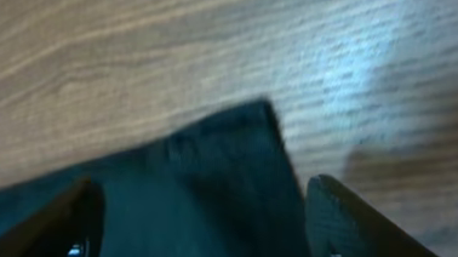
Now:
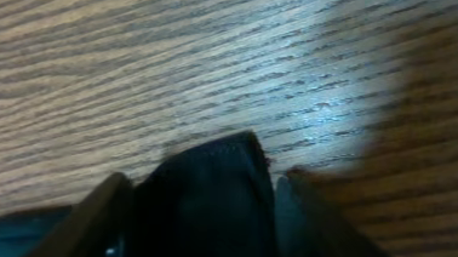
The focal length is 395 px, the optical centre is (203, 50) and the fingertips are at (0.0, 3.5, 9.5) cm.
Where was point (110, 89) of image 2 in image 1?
[151, 76]
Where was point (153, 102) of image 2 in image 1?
[178, 86]
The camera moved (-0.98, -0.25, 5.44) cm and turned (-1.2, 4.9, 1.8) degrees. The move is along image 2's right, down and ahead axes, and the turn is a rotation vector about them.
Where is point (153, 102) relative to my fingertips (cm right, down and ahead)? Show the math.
Match in image 1: (178, 86)
Lens distortion: small
Without the rotation = (178, 86) rotated by (1.2, -4.9, -1.8) degrees = (145, 79)
Parallax in y = 79 - 102 = -23 px
Pixels from centre = 79 - 50 = 29 px
Depth = (focal length * move down - pixels from centre * move ahead) / parallax = (395 * (-0.25) - 29 * 5.44) / (-23) = (-98.75 - 157.76) / (-23) = -256.51 / (-23) = 11.2 cm
Right of the camera = (x - centre x) * depth / focal length = (153 - 203) * 11.2 / 395 = -1.4 cm
Down from the camera = (y - centre y) * depth / focal length = (102 - 50) * 11.2 / 395 = 1.5 cm
Offset = (right, down, depth) - fingertips = (-1.4, 1.5, 11.2) - (0.0, 3.5, 9.5) = (-1.4, -2.0, 1.7) cm
Would the fingertips close on that exact spot? no
